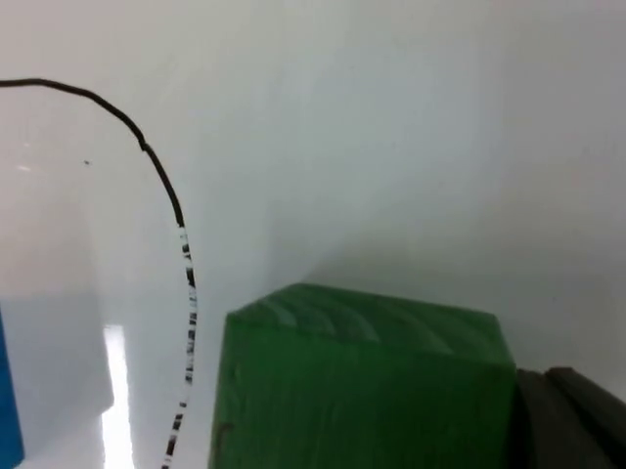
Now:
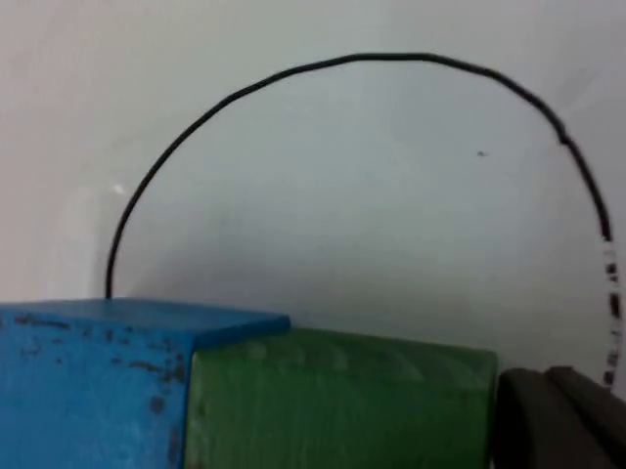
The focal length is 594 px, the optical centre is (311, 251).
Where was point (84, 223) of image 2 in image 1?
out of view
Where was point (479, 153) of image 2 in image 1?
[85, 162]
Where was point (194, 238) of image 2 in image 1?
out of view
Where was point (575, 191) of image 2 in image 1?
[156, 188]
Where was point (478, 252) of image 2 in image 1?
[94, 244]
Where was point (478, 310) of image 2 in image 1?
[98, 291]
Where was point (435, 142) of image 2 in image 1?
[53, 154]
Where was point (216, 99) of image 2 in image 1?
out of view
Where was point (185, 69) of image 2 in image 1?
out of view
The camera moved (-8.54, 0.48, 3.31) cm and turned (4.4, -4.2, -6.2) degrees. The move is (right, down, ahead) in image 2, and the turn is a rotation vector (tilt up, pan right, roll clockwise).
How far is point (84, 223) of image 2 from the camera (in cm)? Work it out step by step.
Same point in image 1: out of view, so can't triangulate
Depth by eye ≈ 16.7 cm
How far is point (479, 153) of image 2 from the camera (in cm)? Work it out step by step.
Same point in image 1: (85, 162)
Lens distortion: small
Without the rotation = (85, 162) rotated by (-4.4, 4.2, 6.2) degrees = (143, 189)
Disparity in x = 143 - 479 = -336 px
Pixels from centre = 143 - 311 = -168 px
Depth = (focal length · move right - pixels from centre · move ahead) / disparity = (594 · (-8.54) - (-168) · 3.31) / (-336) = (-5072.76 - (-556.08)) / (-336) = -4516.68 / (-336) = 13.4 cm
